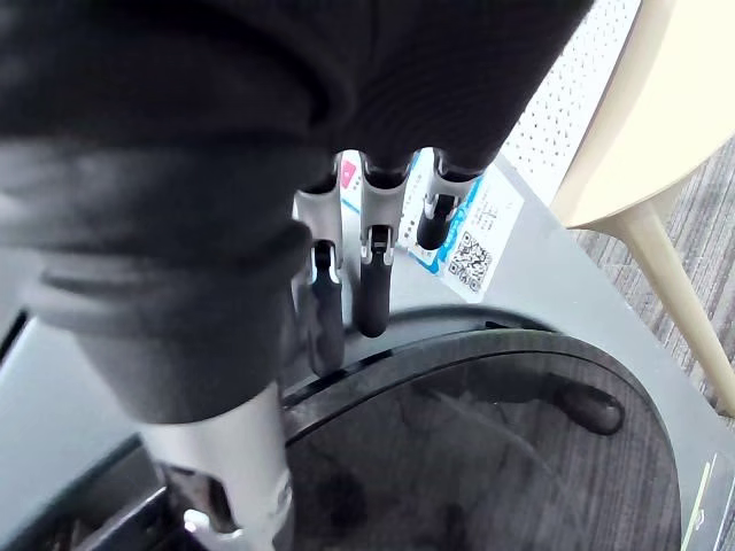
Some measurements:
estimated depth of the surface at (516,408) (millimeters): 174
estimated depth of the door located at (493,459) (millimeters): 163
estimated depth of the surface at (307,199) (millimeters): 112
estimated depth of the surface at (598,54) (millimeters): 301
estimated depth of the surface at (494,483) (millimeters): 158
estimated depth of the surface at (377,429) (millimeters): 138
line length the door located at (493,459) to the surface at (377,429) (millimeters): 66
